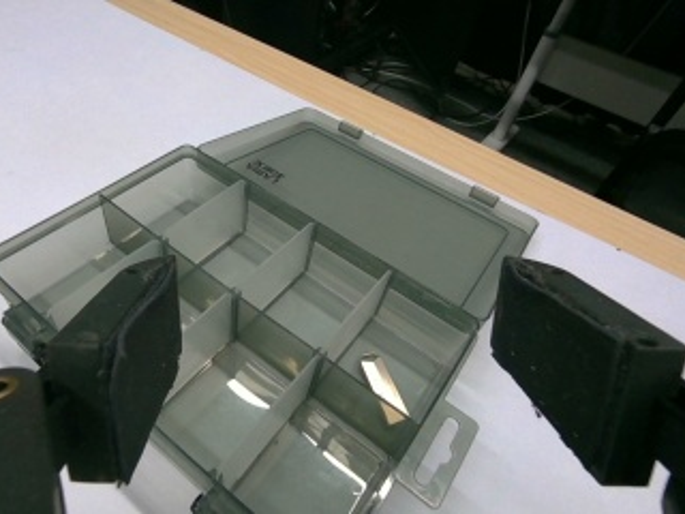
Q: Of the two, the spot at (611, 24) and the spot at (114, 307), which is closest to the camera?
A: The spot at (114, 307).
Q: Of the spot at (148, 144) and the spot at (645, 35), which has the smaller depth?
A: The spot at (148, 144).
Q: What depth does the camera see the spot at (320, 208) at? A rough figure will do. Don't use digits.
A: Thirty-one centimetres.
Q: Which is closest to the camera between the spot at (328, 54) and the spot at (463, 213)?
A: The spot at (463, 213).
Q: distance from the spot at (463, 213) to the spot at (645, 35)? A rough figure will do. Don't use digits.
A: One hundred sixty-three centimetres.
